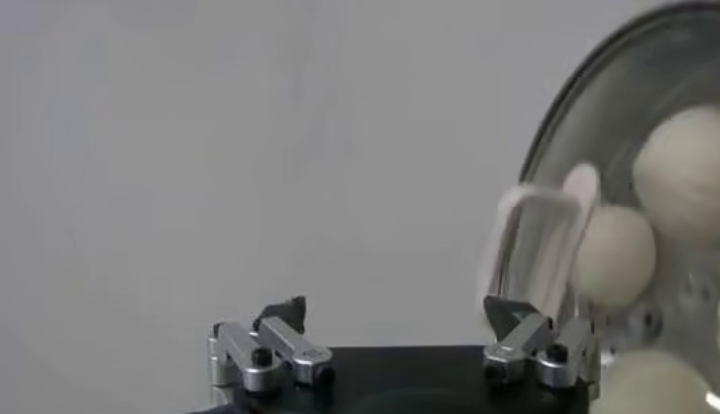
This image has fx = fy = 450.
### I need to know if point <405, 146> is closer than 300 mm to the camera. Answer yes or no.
no

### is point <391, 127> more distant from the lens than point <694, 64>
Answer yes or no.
yes

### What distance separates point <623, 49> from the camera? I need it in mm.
Roughly 283 mm from the viewpoint.

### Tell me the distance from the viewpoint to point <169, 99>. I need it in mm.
Close to 568 mm.

